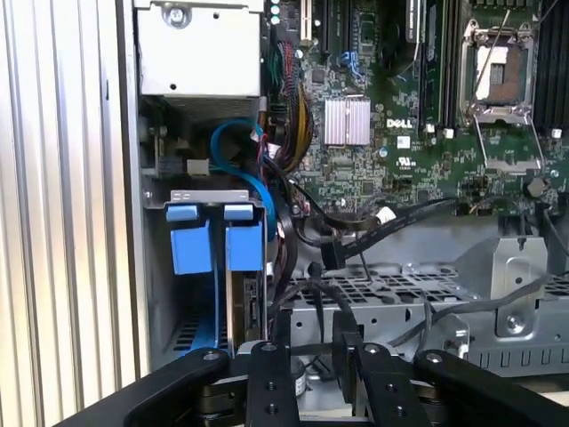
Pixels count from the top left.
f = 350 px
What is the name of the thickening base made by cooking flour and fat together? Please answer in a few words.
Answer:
A roux
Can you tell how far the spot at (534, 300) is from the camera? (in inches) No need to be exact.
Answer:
about 11 in
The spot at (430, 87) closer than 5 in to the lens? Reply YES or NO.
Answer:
NO
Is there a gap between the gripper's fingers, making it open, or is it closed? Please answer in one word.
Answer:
Open
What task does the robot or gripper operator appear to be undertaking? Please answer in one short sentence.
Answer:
It appears to be working on the internal parts of an opened computer, possibly to disassemble or service it.
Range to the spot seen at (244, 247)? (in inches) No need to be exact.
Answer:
about 8 in
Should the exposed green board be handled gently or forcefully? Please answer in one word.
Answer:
Gently
